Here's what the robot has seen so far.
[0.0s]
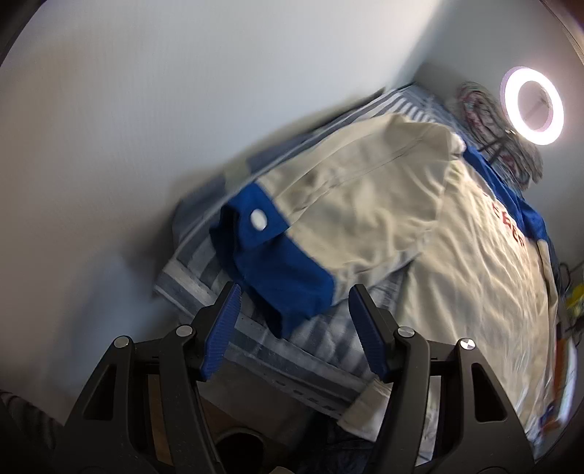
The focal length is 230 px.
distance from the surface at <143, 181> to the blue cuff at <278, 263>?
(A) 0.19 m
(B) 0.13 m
B
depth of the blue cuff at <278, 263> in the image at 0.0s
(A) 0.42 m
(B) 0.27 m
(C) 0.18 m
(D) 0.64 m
C
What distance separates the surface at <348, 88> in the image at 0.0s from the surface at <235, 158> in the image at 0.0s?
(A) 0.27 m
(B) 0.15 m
A
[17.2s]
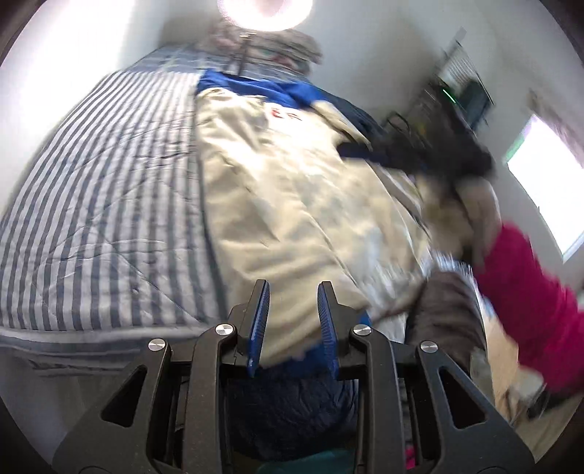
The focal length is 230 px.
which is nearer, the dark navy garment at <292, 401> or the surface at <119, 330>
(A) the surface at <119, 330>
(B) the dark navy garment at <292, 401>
A
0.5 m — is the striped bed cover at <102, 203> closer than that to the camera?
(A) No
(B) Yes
B
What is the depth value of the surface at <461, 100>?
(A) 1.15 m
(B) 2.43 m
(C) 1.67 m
C
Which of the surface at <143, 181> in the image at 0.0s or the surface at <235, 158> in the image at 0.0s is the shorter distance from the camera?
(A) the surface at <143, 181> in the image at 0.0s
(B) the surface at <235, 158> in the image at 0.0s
A
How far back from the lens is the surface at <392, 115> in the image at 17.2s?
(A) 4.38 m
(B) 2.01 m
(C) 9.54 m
B
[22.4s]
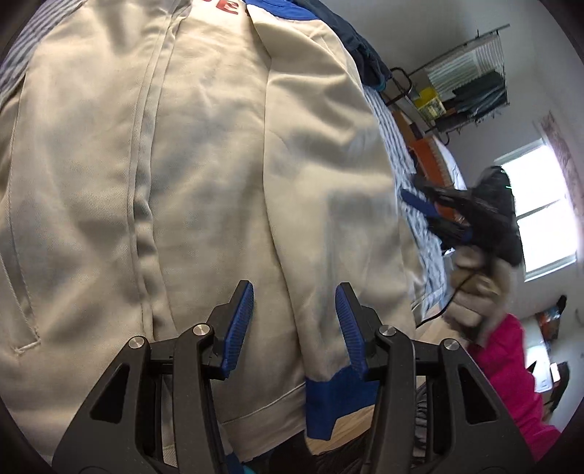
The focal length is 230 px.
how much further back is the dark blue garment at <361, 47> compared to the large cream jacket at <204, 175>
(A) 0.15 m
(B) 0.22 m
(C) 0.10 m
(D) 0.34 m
B
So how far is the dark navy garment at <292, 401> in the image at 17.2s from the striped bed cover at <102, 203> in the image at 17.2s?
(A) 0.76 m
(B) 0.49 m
B
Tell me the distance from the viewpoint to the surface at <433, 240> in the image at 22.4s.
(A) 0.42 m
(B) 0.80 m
A
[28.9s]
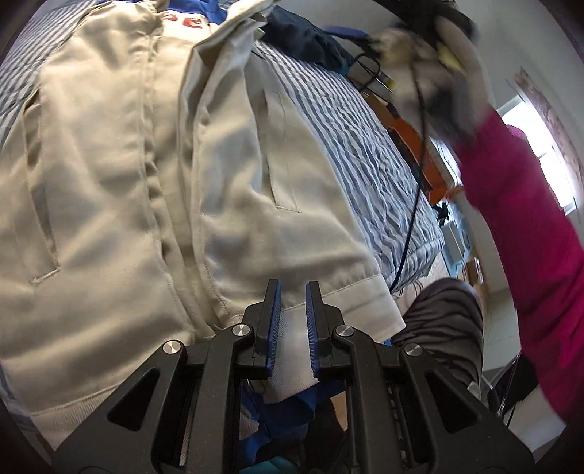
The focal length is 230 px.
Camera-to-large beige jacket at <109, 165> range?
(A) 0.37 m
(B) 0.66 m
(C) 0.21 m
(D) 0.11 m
D
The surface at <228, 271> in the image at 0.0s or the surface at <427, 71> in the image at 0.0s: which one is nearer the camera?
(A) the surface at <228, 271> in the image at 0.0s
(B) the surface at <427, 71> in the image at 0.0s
A
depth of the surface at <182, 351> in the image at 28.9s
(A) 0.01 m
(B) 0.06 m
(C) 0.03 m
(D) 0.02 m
B
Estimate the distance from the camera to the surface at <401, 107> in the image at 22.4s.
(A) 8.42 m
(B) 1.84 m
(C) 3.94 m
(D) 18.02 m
B
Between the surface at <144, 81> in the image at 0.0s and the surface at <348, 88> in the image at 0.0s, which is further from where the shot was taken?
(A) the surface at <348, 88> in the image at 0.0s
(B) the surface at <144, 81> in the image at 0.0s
A
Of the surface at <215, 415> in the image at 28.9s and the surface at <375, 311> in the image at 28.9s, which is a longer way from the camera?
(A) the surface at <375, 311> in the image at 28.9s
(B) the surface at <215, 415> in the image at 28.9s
A
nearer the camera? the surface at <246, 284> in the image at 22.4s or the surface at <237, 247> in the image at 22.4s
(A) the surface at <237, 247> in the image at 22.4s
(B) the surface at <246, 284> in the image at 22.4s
B
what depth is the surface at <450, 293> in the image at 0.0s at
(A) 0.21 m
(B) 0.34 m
A
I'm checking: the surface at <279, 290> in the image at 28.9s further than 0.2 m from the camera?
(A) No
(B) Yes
A
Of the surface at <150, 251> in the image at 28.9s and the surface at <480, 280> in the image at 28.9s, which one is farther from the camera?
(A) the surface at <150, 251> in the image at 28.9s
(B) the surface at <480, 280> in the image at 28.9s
B
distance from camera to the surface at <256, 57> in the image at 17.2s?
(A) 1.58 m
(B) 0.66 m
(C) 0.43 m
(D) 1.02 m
D
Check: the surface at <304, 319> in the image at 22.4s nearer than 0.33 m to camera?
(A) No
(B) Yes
B
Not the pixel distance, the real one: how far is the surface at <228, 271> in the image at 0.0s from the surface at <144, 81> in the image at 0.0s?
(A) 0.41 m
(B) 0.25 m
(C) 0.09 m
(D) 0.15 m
D
